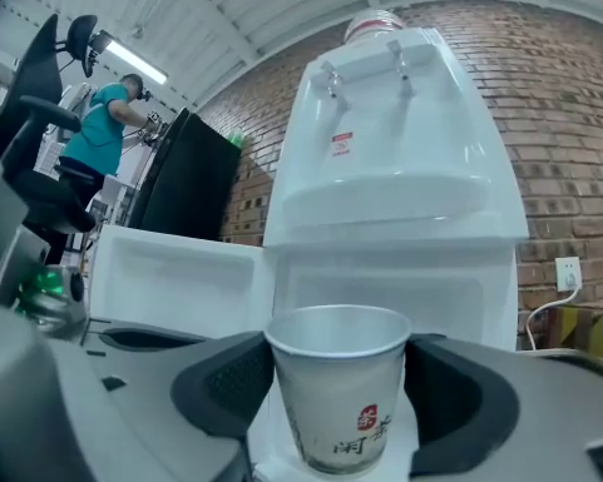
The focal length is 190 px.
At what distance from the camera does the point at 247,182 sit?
3.116ft

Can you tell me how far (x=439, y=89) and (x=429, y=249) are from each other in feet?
0.793

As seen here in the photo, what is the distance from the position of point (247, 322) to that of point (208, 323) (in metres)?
0.071

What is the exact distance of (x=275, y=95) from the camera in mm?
1087

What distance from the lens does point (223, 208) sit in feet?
3.212

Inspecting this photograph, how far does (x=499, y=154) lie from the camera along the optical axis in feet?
0.370

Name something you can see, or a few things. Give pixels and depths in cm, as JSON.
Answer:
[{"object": "upright paper cup", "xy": [335, 357], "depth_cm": 5.8}]

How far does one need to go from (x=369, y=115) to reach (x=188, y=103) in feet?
12.066

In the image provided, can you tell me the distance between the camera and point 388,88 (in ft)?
0.783

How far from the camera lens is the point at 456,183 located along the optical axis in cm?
12.0

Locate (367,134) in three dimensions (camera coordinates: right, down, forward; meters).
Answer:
(0.091, -0.155, 0.239)

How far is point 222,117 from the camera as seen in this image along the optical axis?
150.7 cm

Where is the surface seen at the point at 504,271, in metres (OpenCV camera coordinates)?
(0.195, 0.031, 0.119)

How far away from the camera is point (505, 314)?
0.363 feet

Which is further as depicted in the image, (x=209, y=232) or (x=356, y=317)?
(x=209, y=232)

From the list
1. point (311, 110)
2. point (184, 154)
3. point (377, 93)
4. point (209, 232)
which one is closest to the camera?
point (377, 93)

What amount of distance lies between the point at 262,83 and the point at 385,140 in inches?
63.78
